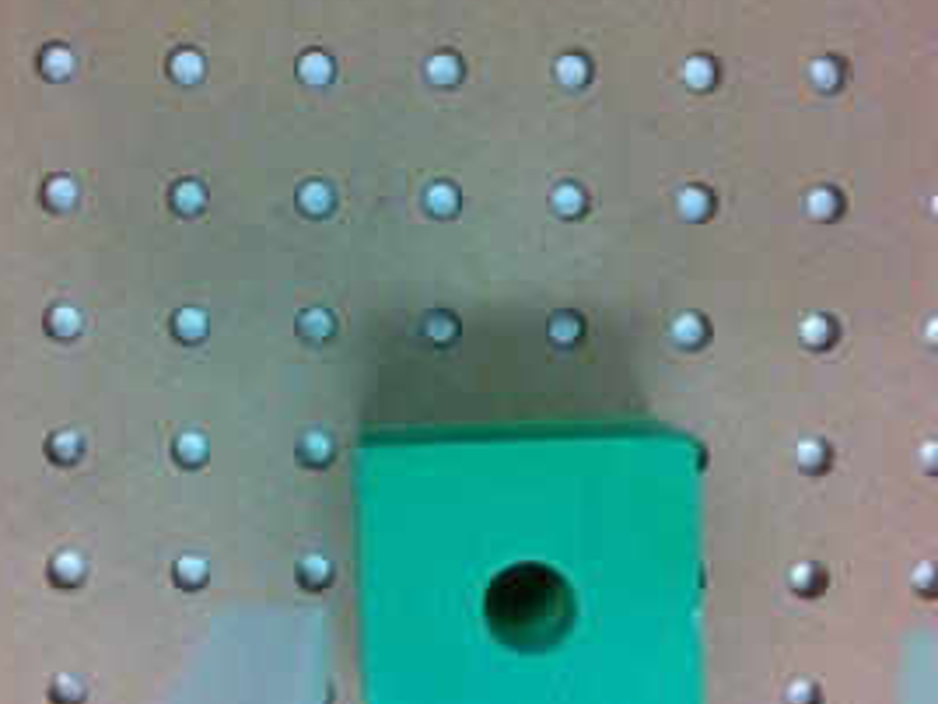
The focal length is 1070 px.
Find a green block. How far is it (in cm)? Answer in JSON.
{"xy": [530, 548], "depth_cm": 18.9}
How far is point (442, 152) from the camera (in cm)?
21.3
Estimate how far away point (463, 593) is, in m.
0.189
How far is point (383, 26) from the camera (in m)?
0.211
